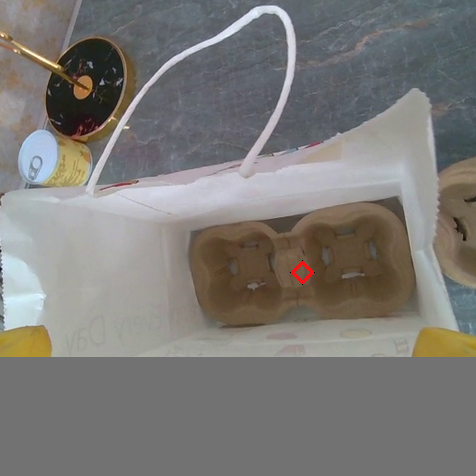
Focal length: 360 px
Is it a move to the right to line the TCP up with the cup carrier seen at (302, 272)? Yes.
